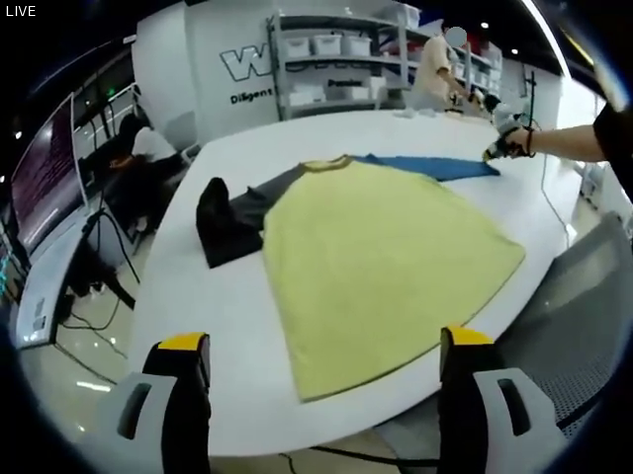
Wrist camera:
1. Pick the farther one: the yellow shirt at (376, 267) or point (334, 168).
That's point (334, 168).
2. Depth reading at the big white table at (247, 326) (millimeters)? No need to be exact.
200 mm, roughly.
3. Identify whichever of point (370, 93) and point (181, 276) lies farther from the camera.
Farther: point (370, 93)
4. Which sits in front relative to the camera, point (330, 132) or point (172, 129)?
Point (330, 132).
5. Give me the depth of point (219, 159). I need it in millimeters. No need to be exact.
That's 634 mm.
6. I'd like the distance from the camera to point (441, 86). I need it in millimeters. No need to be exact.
1125 mm from the camera.
